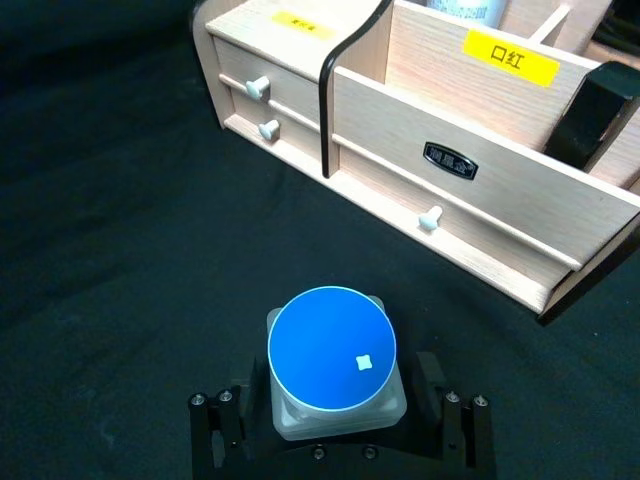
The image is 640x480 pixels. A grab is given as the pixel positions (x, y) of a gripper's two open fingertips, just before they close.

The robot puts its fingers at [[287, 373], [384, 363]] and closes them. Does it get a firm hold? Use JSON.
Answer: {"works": false, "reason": "too_narrow"}

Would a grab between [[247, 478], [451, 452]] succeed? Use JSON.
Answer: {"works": false, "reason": "slips"}

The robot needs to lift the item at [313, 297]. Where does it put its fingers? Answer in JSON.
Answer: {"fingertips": [[250, 368], [423, 367]]}

